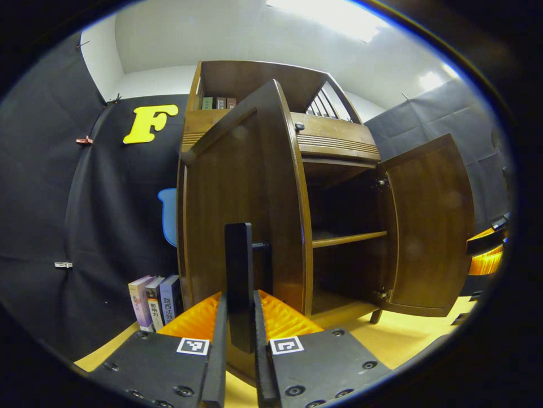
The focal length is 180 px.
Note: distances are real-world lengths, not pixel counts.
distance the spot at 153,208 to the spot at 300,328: 0.816 m
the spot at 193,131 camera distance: 0.371 m
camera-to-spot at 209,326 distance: 0.079 m
